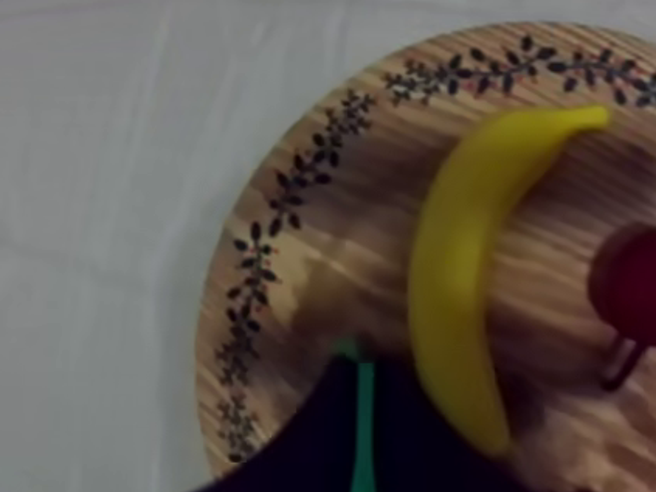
The point at 98,3 is at a depth of 13.6 inches.
From where the picture was taken, the point at 630,374 is about 8.8 inches away.
In this image, the depth of the point at 559,474 is roughly 9.2 inches.
The camera is separated from the point at 542,435 by 9.3 inches.
In this image, the depth of the point at 518,370 is roughly 9.5 inches.
In camera coordinates, the point at 127,295 has a depth of 12.4 inches.
